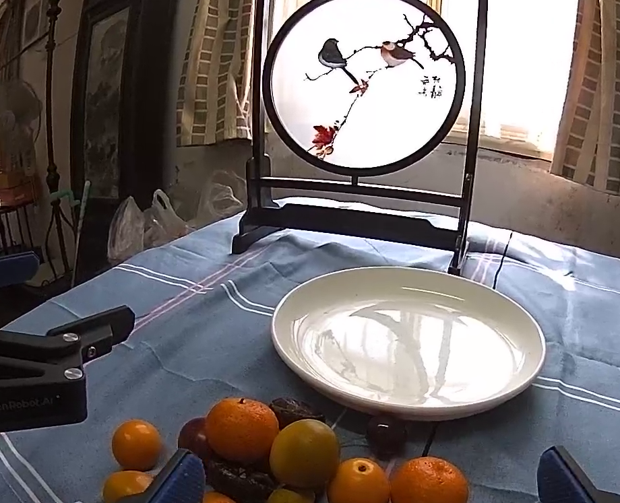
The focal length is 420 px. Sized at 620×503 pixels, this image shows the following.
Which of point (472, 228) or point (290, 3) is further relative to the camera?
point (290, 3)

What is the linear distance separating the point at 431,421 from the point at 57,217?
2.29 metres

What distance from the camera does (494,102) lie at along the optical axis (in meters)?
1.11

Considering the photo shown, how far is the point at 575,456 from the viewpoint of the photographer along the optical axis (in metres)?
0.23

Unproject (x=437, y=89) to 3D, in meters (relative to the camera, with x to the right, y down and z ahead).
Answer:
(0.170, -0.238, 0.541)

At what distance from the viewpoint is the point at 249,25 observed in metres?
1.26

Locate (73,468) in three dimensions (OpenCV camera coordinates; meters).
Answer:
(-0.177, 0.142, 0.233)

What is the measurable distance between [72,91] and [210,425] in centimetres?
213.0

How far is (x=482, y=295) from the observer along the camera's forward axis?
432mm

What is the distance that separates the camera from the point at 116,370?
347 millimetres

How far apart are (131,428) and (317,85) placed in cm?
52.5

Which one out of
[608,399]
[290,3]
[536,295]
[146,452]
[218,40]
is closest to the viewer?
[146,452]

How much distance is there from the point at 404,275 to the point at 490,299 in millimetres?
107

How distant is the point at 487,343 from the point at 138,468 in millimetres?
327

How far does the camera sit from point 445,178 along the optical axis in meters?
1.23

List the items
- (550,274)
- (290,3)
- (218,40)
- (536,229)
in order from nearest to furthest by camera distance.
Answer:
(550,274)
(536,229)
(218,40)
(290,3)

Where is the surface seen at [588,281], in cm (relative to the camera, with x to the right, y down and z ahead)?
(43.1, 3.0, 54.4)

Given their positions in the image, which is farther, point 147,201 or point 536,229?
point 147,201

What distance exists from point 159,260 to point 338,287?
29.9cm

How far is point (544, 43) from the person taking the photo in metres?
1.00

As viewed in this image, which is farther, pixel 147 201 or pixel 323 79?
pixel 147 201

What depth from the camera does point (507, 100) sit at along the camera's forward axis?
42.98 inches

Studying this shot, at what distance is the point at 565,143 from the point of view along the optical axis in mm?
914
